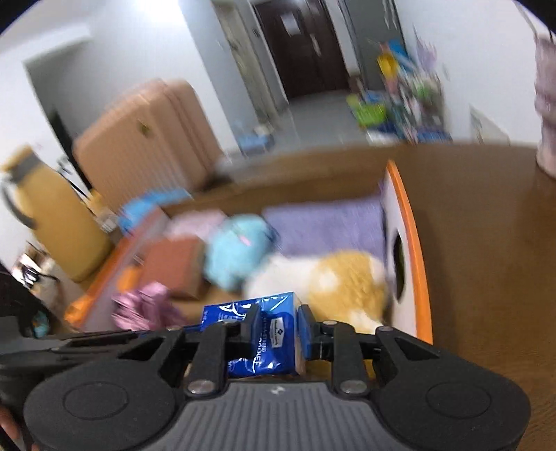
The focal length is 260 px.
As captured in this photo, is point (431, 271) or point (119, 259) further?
point (119, 259)

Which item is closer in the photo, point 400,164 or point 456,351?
point 456,351

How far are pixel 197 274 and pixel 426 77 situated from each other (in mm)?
1861

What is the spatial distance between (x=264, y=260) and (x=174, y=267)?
0.11 meters

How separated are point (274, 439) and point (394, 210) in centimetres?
22.4

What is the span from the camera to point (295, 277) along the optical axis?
0.20 metres

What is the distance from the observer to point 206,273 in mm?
287

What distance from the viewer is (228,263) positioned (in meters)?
0.26

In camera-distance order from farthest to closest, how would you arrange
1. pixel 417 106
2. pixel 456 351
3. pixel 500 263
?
1. pixel 417 106
2. pixel 500 263
3. pixel 456 351

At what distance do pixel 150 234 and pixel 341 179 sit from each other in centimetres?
26.3

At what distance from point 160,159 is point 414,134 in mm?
1817

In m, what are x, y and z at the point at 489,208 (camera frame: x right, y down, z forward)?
(0.266, -0.054, 0.245)

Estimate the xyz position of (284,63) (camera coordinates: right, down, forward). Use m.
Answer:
(0.094, -3.171, 3.525)

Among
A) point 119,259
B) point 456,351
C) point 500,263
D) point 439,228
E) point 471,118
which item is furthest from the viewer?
point 471,118

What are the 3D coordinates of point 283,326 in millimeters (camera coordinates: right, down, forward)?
(2, 40, 132)

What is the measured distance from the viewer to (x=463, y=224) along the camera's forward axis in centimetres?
24.3

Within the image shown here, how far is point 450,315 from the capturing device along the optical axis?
0.18m

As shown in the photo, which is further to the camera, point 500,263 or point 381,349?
point 500,263

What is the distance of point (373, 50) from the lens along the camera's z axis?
1894mm

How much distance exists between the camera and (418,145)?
39.5cm

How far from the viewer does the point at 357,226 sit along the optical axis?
0.820 feet

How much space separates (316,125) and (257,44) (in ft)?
6.41

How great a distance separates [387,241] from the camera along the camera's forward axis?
0.758 ft
